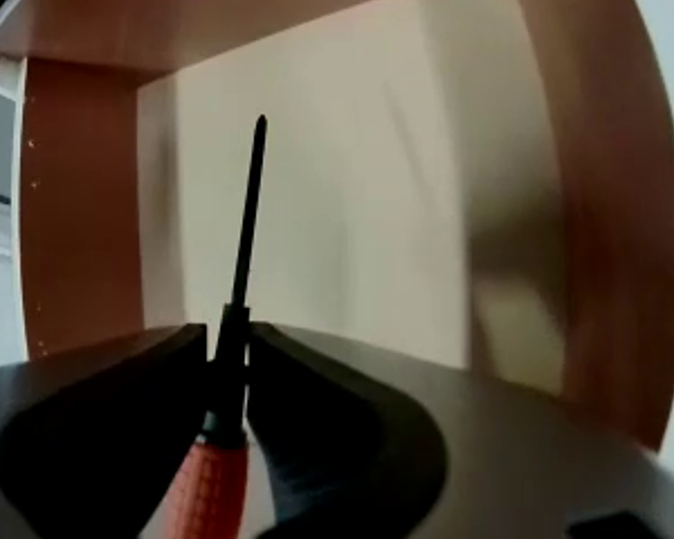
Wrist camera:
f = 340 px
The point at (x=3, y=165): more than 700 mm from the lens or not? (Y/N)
N
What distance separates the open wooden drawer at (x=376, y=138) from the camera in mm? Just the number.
176
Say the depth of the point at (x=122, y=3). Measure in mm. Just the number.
108
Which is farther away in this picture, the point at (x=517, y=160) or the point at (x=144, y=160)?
point at (x=144, y=160)
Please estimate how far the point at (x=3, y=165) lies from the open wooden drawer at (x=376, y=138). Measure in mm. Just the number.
566
